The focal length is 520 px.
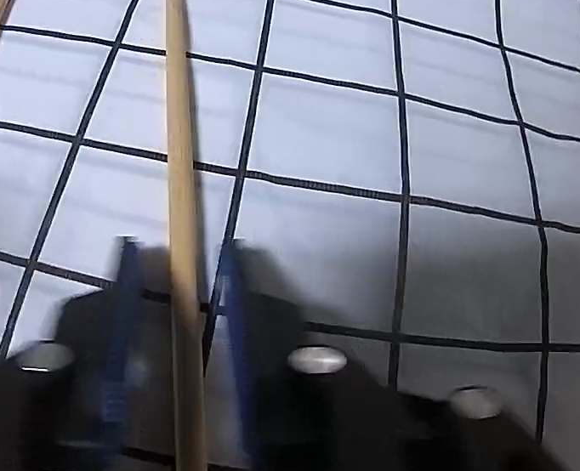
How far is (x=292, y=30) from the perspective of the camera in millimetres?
168

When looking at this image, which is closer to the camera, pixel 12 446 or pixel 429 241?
pixel 12 446

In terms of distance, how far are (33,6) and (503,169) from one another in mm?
169

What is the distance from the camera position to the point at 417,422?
7.8 centimetres

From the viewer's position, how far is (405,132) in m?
0.16

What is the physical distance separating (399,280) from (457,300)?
0.02 meters

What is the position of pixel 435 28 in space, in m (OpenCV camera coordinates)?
(0.058, -0.075, 0.182)

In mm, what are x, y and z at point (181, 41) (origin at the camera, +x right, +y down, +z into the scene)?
(-34, -62, 157)

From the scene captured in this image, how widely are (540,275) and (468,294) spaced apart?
0.03 meters

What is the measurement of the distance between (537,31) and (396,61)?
75 mm

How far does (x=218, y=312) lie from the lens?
12.8 cm

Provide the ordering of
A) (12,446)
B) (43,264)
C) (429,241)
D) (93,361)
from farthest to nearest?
(429,241) > (43,264) > (93,361) > (12,446)

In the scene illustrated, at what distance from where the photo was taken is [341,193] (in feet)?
0.48

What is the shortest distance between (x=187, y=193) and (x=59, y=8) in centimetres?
8.5

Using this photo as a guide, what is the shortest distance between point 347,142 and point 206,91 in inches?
1.78

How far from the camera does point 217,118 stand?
14.9 centimetres

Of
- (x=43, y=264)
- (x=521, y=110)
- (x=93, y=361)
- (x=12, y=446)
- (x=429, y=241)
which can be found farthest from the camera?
(x=521, y=110)

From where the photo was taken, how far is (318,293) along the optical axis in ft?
0.44

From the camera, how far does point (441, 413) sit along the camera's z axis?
0.08 meters

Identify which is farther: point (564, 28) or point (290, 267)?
point (564, 28)

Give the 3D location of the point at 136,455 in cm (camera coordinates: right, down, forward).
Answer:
(-3.2, 5.2, 11.0)

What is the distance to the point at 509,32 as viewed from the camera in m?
0.19

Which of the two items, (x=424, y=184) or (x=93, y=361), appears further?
(x=424, y=184)
